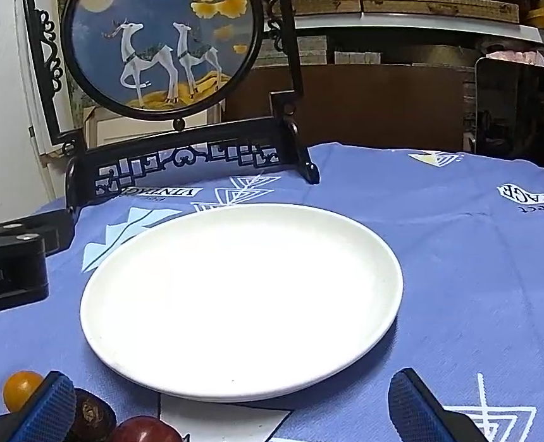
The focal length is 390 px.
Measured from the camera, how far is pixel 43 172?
1.409 meters

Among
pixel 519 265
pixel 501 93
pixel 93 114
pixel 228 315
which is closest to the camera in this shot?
pixel 228 315

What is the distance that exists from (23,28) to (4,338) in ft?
4.731

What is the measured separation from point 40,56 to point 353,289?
542 millimetres

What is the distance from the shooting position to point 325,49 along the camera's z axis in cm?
124.1

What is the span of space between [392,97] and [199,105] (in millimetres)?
807

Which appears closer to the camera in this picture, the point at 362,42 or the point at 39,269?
the point at 39,269

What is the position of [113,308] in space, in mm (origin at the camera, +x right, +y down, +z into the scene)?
(-131, 71, 298)

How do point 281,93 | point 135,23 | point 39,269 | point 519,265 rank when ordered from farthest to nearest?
point 281,93
point 135,23
point 519,265
point 39,269

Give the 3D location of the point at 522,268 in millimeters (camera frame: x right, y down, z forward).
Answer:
(248, 39, 324)

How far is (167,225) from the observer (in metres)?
0.395

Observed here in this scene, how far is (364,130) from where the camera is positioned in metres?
1.241

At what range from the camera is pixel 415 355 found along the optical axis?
25.0cm

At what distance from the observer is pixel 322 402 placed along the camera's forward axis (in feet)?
0.727

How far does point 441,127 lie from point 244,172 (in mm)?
805

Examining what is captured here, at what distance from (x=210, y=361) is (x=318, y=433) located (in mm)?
92

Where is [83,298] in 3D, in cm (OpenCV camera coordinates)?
(-14.9, 6.0, 27.9)

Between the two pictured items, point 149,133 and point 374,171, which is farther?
point 149,133

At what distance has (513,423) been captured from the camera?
18.1cm

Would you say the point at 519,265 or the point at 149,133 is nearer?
the point at 519,265

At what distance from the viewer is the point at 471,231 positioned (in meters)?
0.399

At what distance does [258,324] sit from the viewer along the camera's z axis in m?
0.288

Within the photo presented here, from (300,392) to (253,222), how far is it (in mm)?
214
